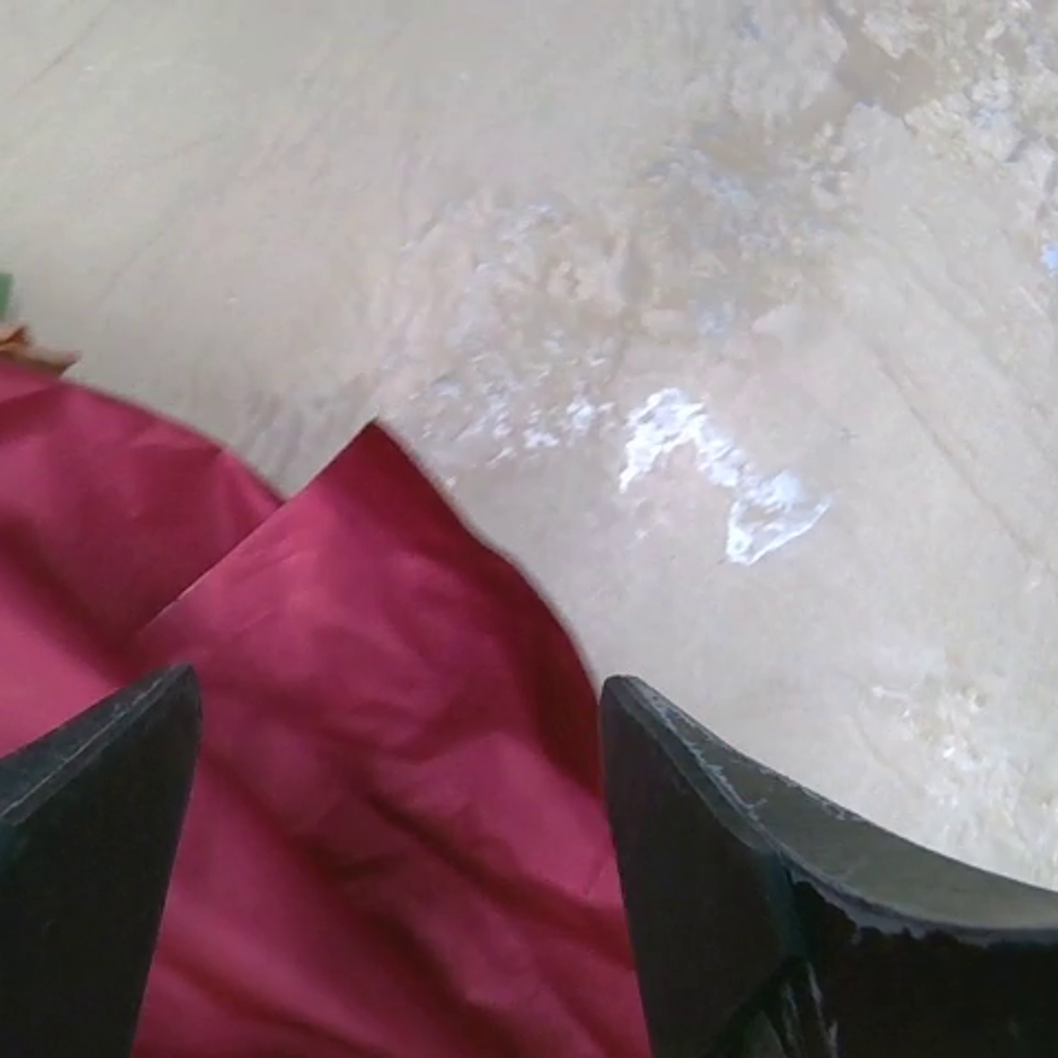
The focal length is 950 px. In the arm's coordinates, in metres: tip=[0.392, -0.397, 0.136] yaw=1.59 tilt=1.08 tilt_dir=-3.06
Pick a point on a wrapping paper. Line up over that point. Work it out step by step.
Wrapping paper: pixel (344, 959)
Spot straight below the gripper: (443, 712)
Gap right in the image ≈ -0.016 m
Gap up in the image ≈ -0.048 m
Image right, in the arm's axes = (cos(yaw), sin(yaw)) = (cos(1.59), sin(1.59)) = (-0.019, 1.000)
Image up, in the arm's axes = (-sin(yaw), cos(yaw)) = (-1.000, -0.019)
Move = gap right × image right + gap up × image up = -0.016 × (-0.019, 1.000) + (-0.048) × (-1.000, -0.019) = (0.048, -0.015) m
Target = tip + move = (0.392, -0.397) + (0.048, -0.015) = (0.440, -0.412) m
Length of the move = √(0.048² + (-0.015)²) = 0.050 m
Already lined up (within 0.02 m)? 0.050 ≥ 0.02, so no
